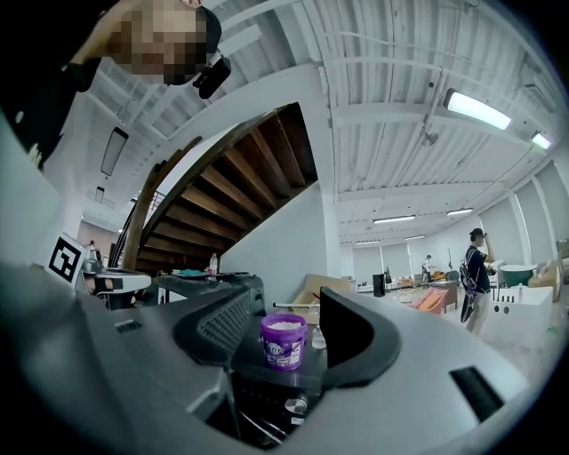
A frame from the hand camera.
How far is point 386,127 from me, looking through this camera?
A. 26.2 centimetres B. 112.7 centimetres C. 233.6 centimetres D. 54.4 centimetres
B.
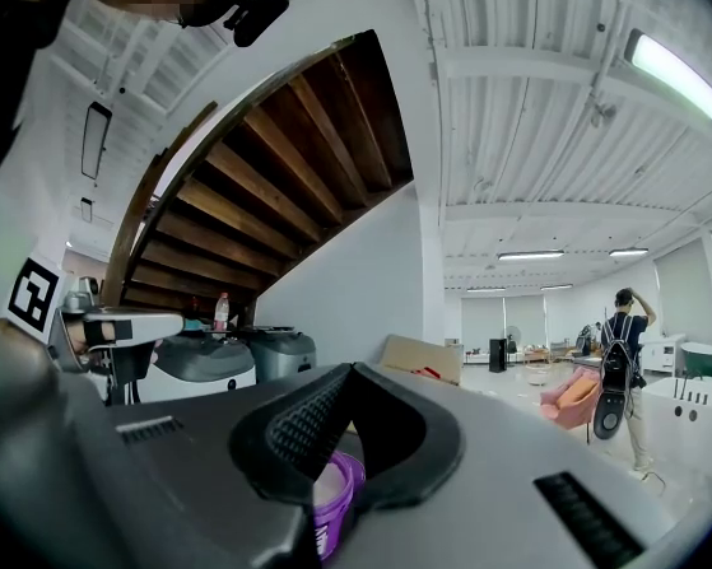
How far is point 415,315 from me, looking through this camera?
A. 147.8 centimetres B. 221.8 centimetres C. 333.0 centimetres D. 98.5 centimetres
A.
